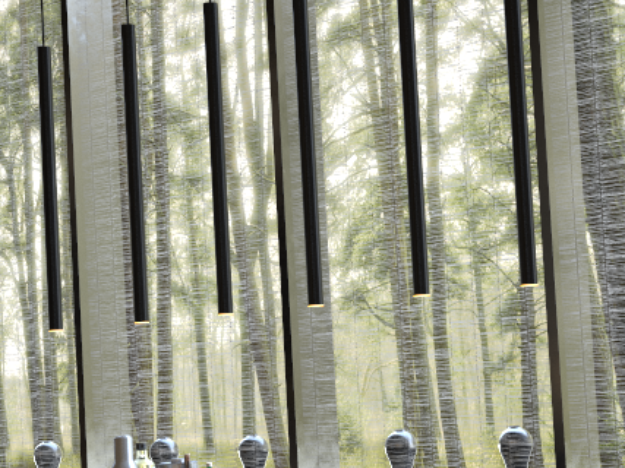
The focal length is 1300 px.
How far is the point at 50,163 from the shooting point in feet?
19.4

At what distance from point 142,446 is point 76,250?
203cm

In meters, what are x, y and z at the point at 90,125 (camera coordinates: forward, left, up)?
(7.59, 1.24, 0.61)

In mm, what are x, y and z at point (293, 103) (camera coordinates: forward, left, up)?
(6755, 90, 668)

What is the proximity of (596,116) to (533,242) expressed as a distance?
1.42 metres

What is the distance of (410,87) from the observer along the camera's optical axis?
4.74m

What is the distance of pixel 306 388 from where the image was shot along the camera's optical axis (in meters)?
6.58

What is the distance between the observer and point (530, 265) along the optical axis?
439 centimetres

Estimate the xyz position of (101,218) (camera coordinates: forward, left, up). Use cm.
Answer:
(768, 120, 8)

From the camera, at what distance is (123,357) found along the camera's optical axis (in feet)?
25.2

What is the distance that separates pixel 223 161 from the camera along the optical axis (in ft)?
17.4

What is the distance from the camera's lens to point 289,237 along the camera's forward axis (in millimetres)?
6604

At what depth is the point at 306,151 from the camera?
16.5 ft

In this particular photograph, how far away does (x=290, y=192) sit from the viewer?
666 cm
